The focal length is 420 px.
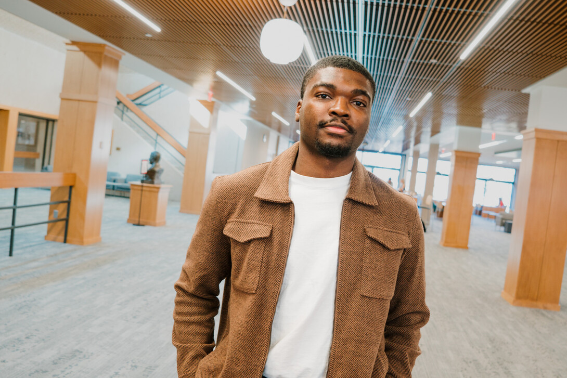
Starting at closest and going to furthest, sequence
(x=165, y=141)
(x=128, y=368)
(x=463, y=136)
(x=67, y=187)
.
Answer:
1. (x=128, y=368)
2. (x=67, y=187)
3. (x=463, y=136)
4. (x=165, y=141)

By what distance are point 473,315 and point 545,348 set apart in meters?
0.97

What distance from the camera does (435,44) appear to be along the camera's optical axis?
5008 mm

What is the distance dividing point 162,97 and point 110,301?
49.2 ft

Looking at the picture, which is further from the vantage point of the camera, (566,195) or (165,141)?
(165,141)

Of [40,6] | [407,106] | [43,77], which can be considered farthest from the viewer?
[43,77]

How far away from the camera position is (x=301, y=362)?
1.09 m

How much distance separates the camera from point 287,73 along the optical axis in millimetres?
7230

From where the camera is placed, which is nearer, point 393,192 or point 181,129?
point 393,192

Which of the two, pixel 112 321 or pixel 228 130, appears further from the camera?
pixel 228 130

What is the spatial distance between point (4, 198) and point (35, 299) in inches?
341

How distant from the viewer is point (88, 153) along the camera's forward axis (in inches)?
262

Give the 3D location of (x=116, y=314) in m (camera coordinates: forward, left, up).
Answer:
(4.04, 1.62, -1.22)

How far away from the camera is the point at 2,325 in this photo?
11.5 feet

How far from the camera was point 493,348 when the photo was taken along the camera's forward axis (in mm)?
4398

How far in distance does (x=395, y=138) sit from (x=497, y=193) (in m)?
16.1

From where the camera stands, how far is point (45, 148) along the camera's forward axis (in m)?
15.3

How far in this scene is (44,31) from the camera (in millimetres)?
11266

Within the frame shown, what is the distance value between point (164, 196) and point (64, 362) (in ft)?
22.7

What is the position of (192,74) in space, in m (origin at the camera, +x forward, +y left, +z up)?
(8.52, 1.87, 2.34)

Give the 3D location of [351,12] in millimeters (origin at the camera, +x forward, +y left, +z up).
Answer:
(4348, -708, 1846)

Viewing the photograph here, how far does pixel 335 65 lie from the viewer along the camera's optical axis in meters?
1.18

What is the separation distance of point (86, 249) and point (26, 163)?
410 inches
